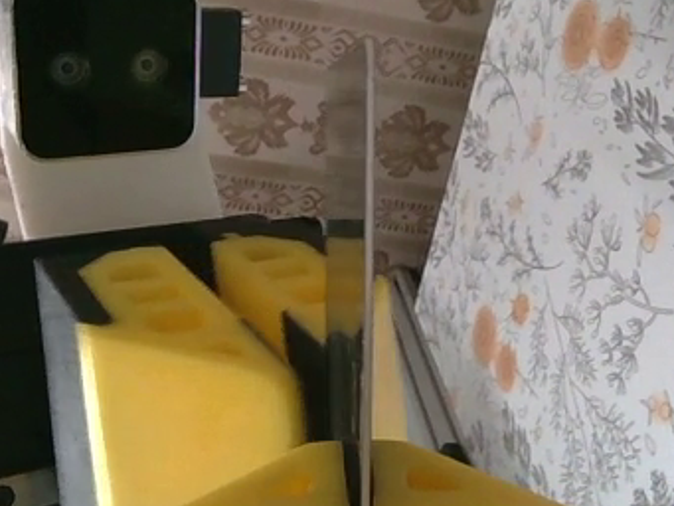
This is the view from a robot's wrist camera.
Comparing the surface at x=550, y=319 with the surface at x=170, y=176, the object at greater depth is the surface at x=550, y=319.
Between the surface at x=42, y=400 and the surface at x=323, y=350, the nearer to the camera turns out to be the surface at x=323, y=350.
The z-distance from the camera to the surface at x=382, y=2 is 24.0 in.
